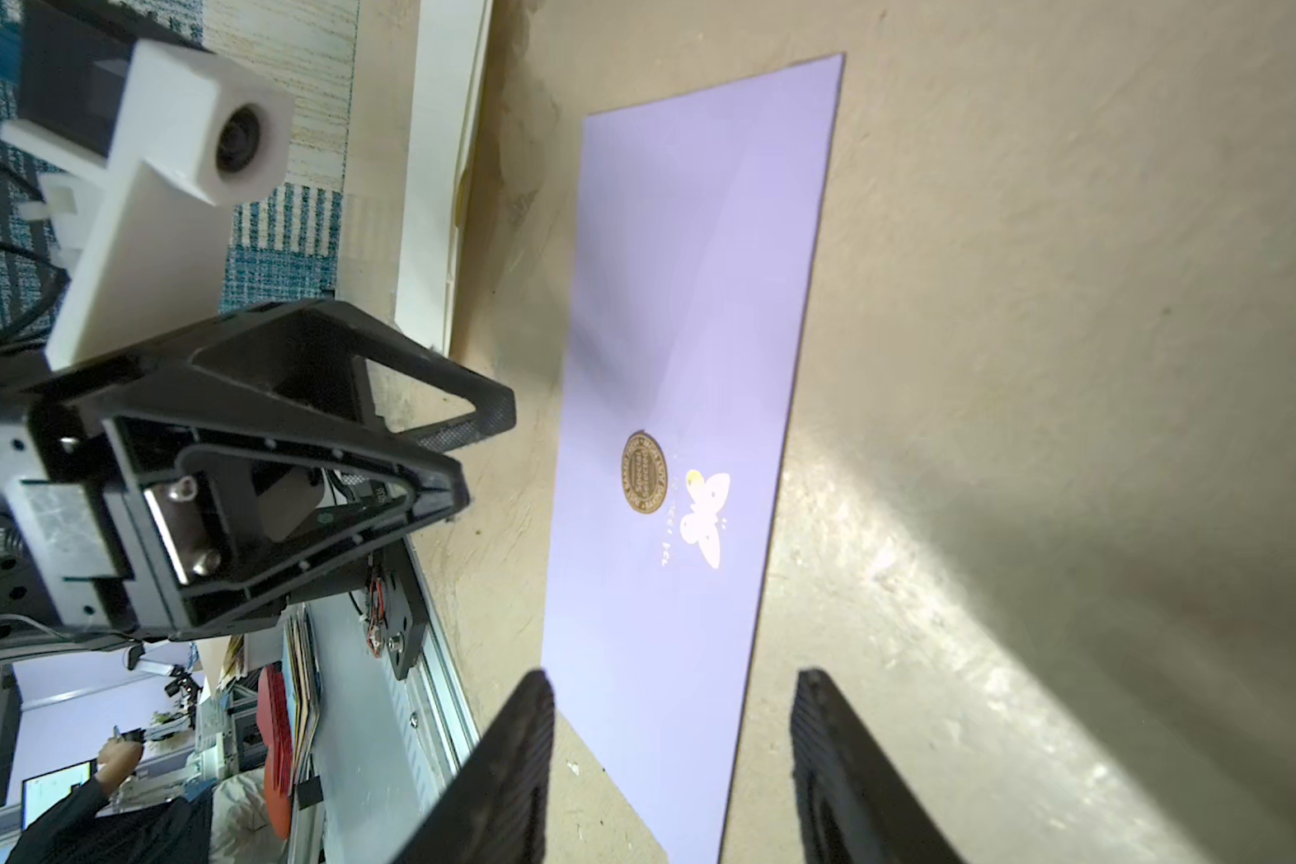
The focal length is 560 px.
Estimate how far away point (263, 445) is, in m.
0.14
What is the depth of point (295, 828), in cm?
68.9
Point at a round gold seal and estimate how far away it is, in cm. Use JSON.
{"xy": [644, 472], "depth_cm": 18.5}
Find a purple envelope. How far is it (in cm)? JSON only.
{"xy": [705, 166], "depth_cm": 16.0}
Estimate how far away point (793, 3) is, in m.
0.14
